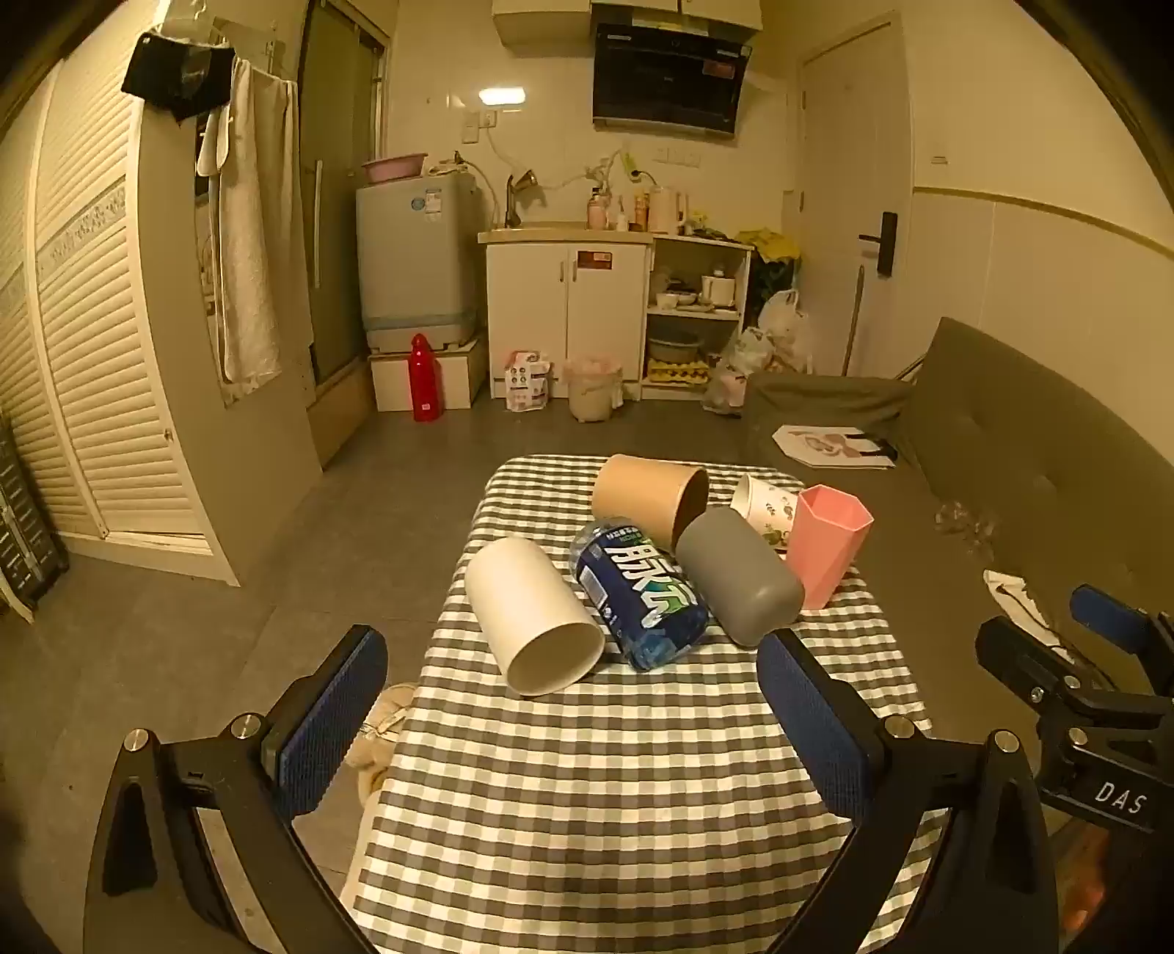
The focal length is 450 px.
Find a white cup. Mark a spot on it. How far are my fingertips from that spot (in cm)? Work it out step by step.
Where the fingertips would meet: at (568, 620), depth: about 13.1 cm
White cup: at (536, 601), depth: about 27.7 cm
Forward = object depth - fingertip depth = 27.7 - 13.1 = 14.6 cm
Right of the fingertips: about -2.1 cm
Down from the fingertips: about 2.7 cm
Distance = sqrt(forward^2 + right^2 + down^2) = sqrt(14.6^2 + (-2.1)^2 + 2.7^2) = 15.0 cm
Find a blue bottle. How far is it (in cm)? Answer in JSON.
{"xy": [650, 607], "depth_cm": 27.8}
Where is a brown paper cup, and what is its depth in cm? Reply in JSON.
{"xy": [662, 498], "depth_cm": 37.6}
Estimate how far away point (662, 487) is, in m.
0.38
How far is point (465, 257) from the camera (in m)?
1.72
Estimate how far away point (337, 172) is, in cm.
130.3
